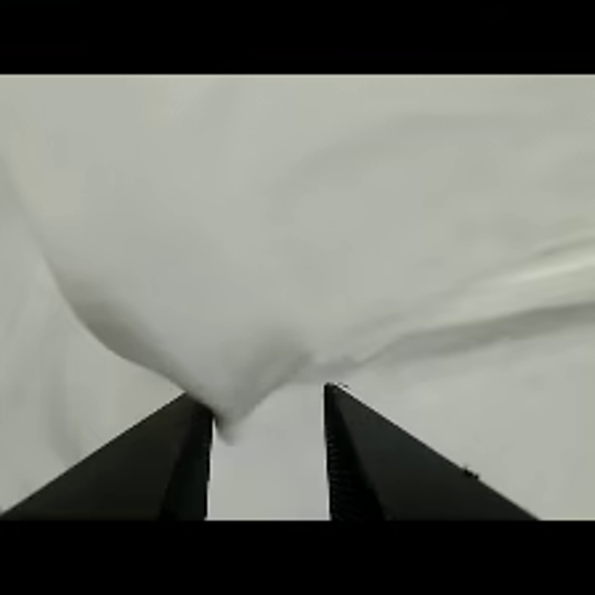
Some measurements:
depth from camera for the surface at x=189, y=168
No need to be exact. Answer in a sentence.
The picture puts the surface at x=189, y=168 at a depth of 9in.
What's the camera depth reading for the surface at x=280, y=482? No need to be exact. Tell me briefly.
The surface at x=280, y=482 lies at roughly 11in from the camera.
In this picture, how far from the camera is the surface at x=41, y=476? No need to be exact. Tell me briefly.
The camera depth at the surface at x=41, y=476 is 9in.
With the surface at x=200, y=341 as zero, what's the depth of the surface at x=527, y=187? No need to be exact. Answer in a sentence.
The depth offset of the surface at x=527, y=187 relative to the surface at x=200, y=341 is 2in.
